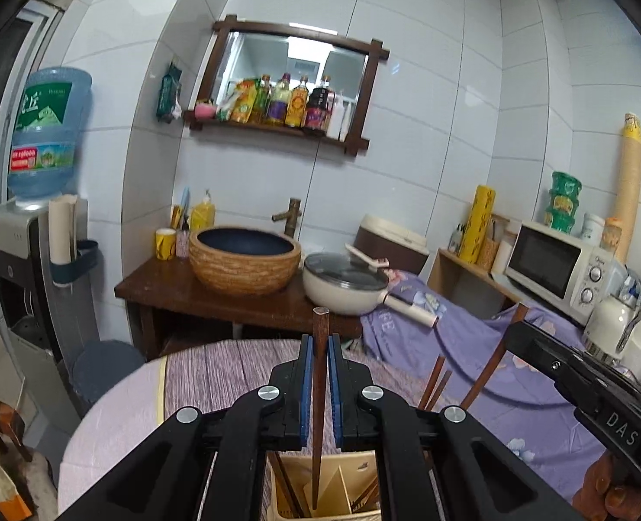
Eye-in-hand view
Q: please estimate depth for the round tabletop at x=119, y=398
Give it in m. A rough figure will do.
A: About 0.31 m.
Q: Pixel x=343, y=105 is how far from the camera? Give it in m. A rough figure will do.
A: About 0.96 m.
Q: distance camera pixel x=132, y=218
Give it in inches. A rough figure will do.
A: About 28 in.
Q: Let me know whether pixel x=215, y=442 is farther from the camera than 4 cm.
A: Yes.
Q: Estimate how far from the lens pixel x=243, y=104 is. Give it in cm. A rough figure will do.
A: About 87 cm.
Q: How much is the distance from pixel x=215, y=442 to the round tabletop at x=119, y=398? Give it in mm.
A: About 449 mm.
